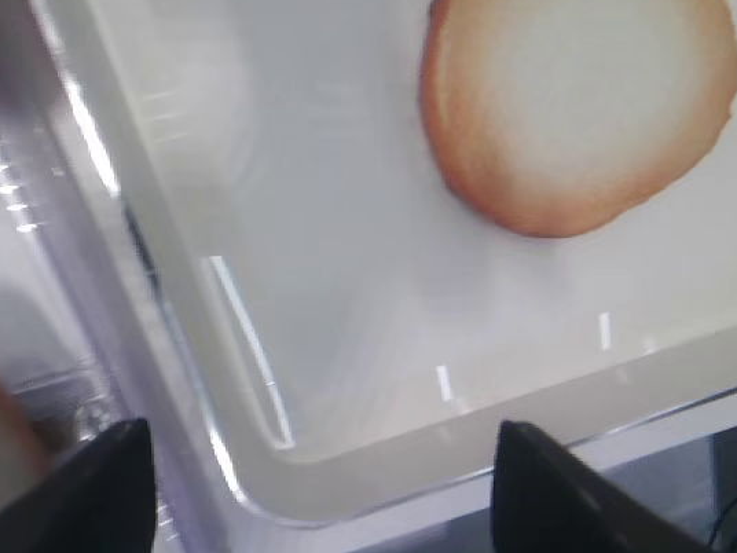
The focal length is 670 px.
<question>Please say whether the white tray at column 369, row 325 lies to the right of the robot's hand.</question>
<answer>yes</answer>
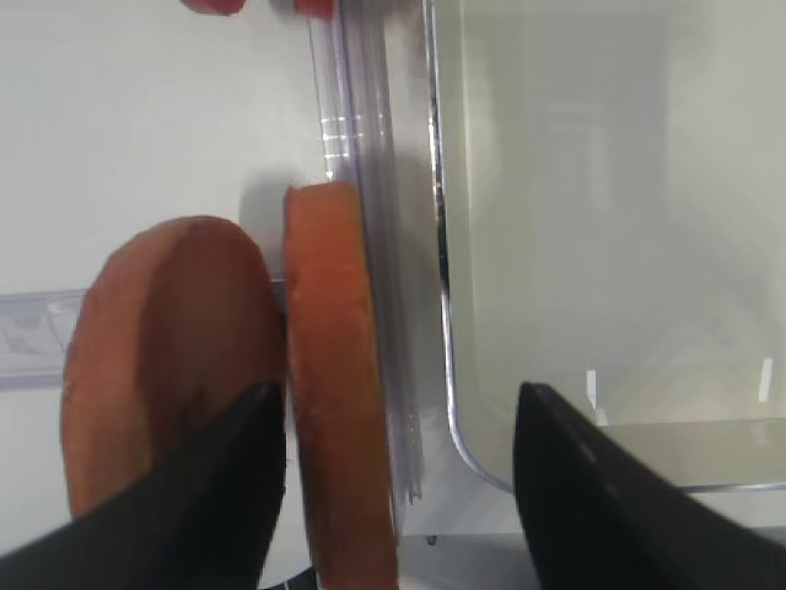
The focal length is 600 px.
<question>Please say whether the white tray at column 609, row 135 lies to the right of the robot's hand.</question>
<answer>yes</answer>
